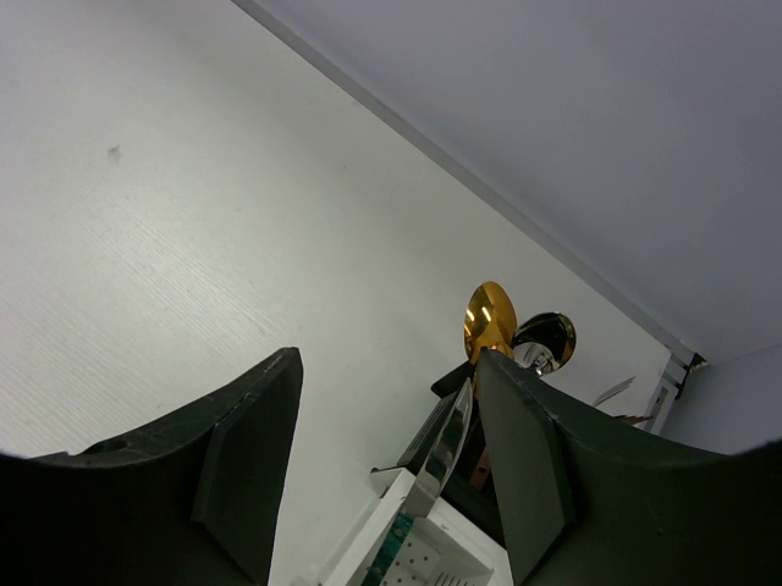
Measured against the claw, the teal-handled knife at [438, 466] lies right.
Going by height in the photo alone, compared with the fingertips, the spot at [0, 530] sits lower.
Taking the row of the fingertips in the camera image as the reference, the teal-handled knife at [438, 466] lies below it.
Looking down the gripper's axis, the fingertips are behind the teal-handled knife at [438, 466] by 32 mm.
